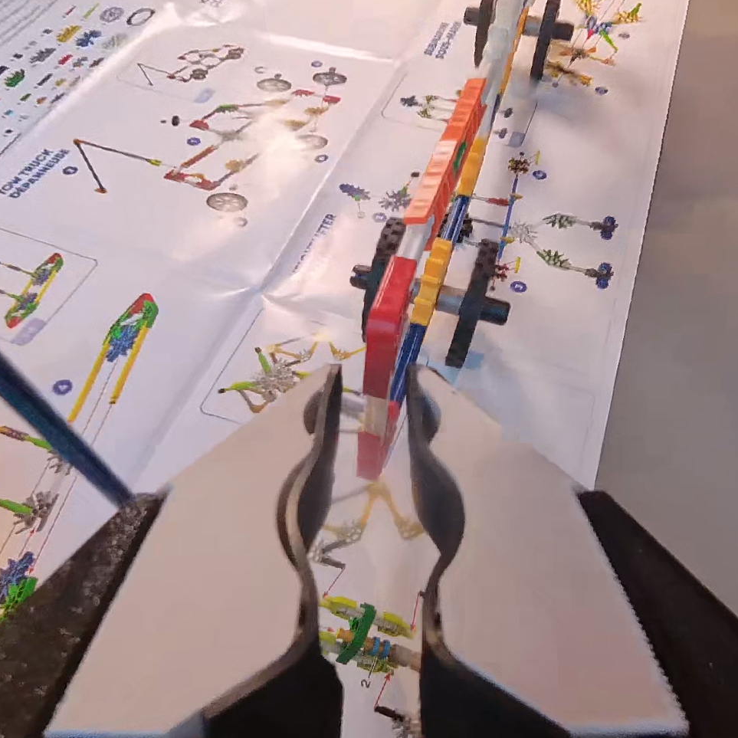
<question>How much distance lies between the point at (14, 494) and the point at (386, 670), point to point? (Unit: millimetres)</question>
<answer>133</answer>
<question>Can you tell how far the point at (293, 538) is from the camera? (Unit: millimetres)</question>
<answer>87</answer>
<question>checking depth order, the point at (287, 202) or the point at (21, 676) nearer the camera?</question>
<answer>point at (21, 676)</answer>
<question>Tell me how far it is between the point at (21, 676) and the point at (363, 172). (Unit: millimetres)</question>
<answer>275</answer>
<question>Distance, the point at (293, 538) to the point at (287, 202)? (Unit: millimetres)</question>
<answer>229</answer>
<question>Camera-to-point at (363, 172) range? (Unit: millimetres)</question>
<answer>308</answer>
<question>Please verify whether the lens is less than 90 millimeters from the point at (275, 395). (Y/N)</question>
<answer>N</answer>
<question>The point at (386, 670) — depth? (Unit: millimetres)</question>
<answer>166</answer>
